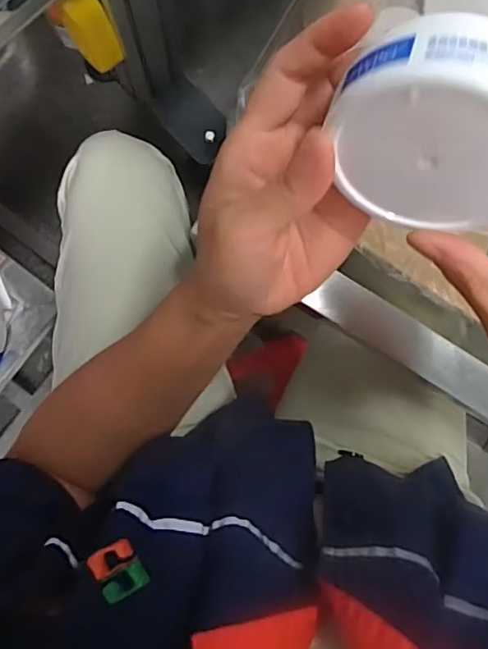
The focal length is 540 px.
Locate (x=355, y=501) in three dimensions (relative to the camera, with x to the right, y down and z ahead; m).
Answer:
(0.060, 0.093, 0.314)

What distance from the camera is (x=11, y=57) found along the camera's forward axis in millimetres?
937

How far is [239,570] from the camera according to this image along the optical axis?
25.8cm

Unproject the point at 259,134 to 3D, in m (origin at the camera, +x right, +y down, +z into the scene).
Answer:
(0.006, -0.078, 0.213)

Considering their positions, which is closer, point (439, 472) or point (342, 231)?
point (342, 231)

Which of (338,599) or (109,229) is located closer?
(338,599)

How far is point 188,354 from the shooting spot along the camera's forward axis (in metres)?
0.289

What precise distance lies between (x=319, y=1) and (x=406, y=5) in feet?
0.981

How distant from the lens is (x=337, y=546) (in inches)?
10.70

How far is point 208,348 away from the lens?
29.0 centimetres

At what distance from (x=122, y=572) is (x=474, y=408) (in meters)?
0.319

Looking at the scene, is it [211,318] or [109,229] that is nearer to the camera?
[211,318]

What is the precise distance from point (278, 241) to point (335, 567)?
0.149 metres

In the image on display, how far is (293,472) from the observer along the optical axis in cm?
34.5

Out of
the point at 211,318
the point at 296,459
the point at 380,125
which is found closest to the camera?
the point at 380,125

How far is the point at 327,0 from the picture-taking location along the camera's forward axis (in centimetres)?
31.3

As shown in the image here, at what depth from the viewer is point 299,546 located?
0.294 m

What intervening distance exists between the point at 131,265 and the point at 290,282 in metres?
0.301

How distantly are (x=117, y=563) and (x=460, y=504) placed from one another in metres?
0.194

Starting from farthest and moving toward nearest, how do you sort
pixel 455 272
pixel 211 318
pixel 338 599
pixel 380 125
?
pixel 211 318 > pixel 338 599 > pixel 455 272 > pixel 380 125

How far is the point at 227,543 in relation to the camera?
268 mm

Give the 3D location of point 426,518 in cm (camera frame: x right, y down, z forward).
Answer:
(9.3, 9.7, 30.1)
